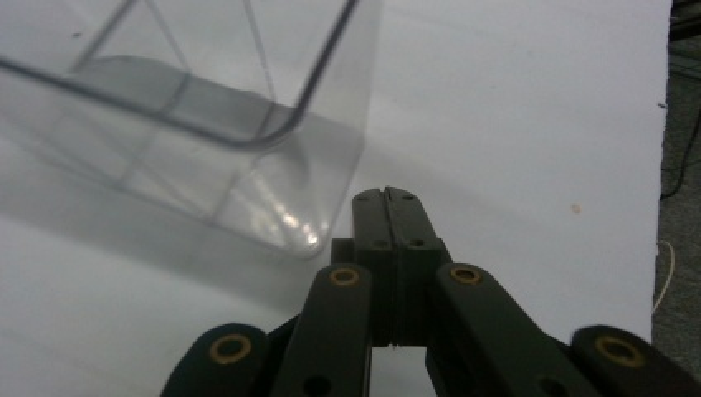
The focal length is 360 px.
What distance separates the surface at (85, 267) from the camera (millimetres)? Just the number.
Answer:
134
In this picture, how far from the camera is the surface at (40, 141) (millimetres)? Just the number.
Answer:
152
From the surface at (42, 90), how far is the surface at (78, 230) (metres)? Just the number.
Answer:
0.07
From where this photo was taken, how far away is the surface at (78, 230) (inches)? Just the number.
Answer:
5
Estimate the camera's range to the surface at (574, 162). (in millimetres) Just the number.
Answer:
147
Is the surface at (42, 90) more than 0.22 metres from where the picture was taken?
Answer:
No
